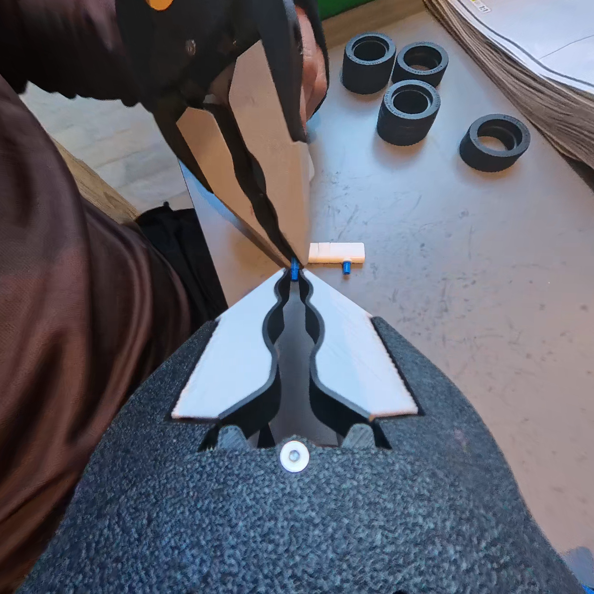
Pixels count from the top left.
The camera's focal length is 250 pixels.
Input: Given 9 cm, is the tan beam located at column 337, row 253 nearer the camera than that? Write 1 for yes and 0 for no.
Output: 0
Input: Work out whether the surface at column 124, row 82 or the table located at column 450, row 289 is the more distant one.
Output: The surface at column 124, row 82
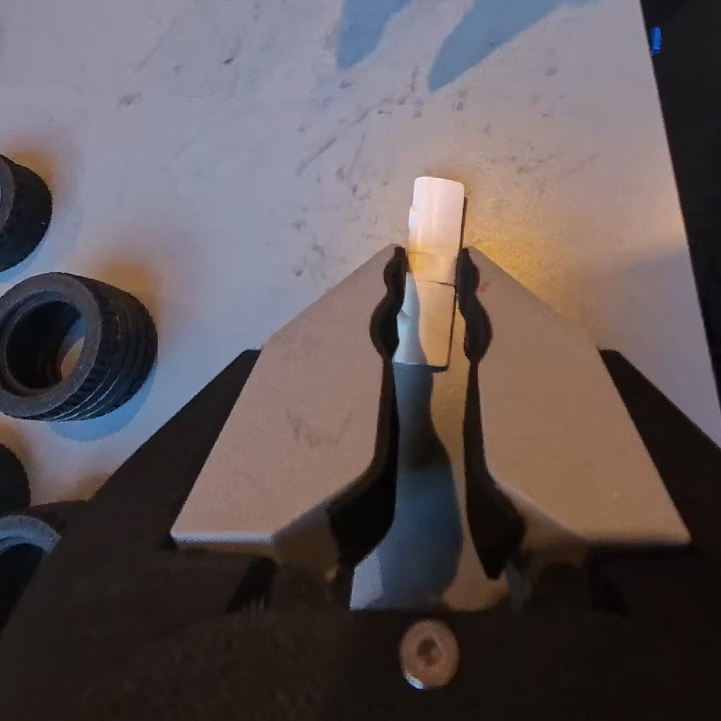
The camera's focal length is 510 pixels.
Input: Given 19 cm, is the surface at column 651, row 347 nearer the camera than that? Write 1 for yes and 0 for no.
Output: 1
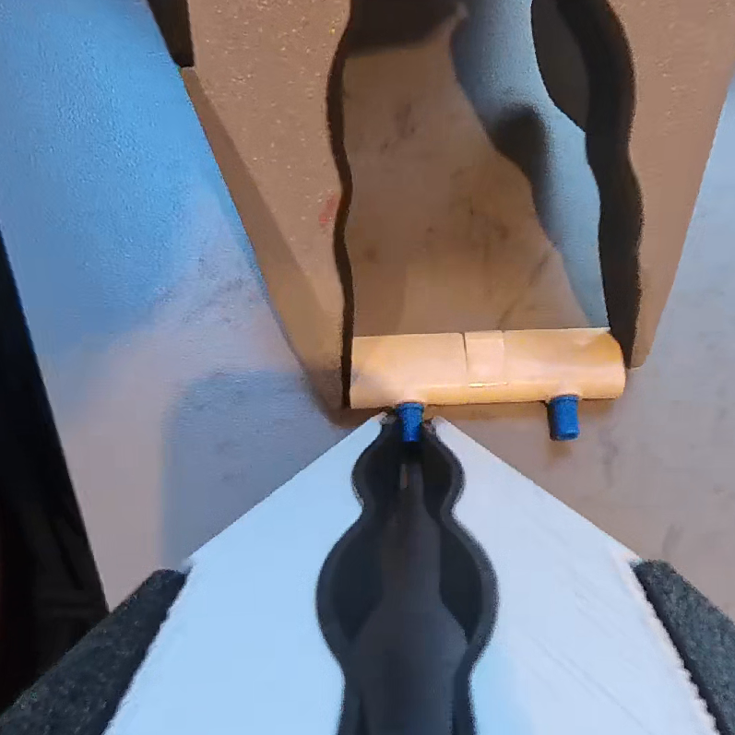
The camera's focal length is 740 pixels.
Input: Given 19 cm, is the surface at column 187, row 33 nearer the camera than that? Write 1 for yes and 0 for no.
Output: 1
